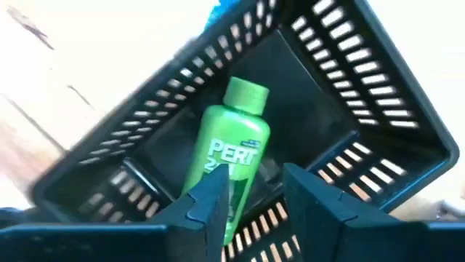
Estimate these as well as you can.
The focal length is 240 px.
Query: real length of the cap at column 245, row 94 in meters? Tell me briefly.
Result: Around 0.021m, longest side.
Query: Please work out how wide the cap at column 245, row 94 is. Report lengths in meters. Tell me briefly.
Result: 0.015m
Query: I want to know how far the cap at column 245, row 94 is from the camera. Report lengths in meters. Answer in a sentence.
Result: I'd say 0.118m.
